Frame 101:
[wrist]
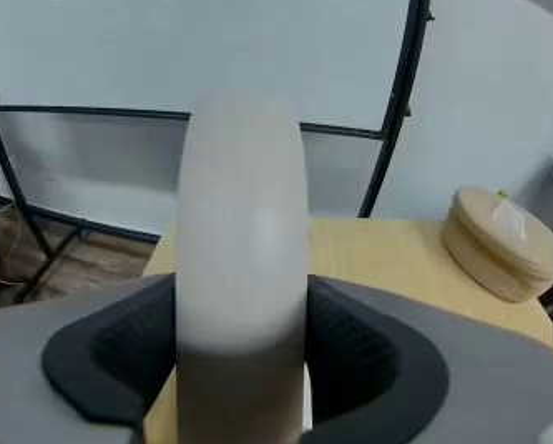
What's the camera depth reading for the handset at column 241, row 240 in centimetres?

8.4 cm

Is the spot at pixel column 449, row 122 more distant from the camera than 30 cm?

yep

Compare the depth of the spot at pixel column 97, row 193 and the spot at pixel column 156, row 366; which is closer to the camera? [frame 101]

the spot at pixel column 156, row 366

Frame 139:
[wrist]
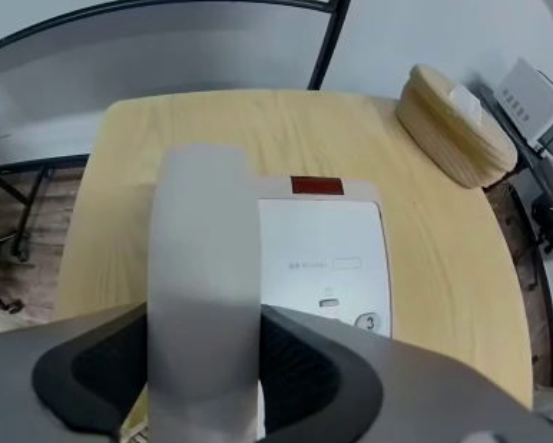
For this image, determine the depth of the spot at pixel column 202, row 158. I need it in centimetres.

9.2 cm

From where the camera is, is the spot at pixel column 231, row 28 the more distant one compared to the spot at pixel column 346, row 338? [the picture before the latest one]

yep

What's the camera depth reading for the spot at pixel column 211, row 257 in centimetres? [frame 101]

8.4 cm

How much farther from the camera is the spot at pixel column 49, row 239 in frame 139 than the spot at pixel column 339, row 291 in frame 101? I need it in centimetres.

66.5 cm

